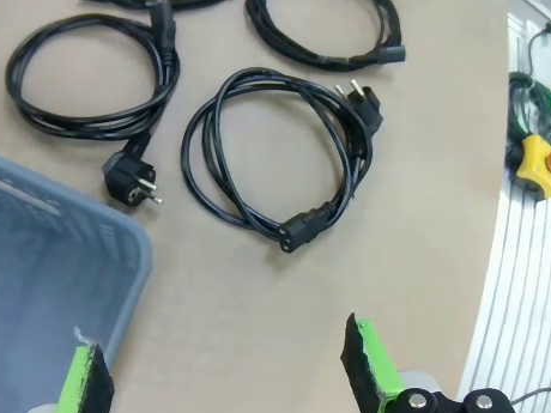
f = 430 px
(1) Quick check: how far is the spot at (34, 254) from the spot at (216, 97)? Give it in inches. Number only.
Solution: 8.0
(2) Depth-wise, the spot at (442, 178) or the spot at (34, 254): which comes first?
Solution: spot at (34, 254)
(3) What distance is the spot at (224, 378) from the camera at? Give it in inches. Number only.
Solution: 12.9
(4) I'd like the distance from the camera to the spot at (330, 107). Give it in inches. Number only.
Solution: 15.7
(5) Measure the spot at (164, 146) to the spot at (330, 107), straight line. Give it in inches. Number only.
Solution: 6.1
(6) How long would a straight line from the spot at (464, 327) to the spot at (224, 378) be? Give it in inches. Number only.
Solution: 9.4
(7) Work out how far the spot at (164, 146) is from the camera's viewpoint. Give it in inches. Number only.
Solution: 14.3
(8) Can you tell how far the spot at (216, 97) is from the camera? Give it in inches. Number only.
Solution: 14.4
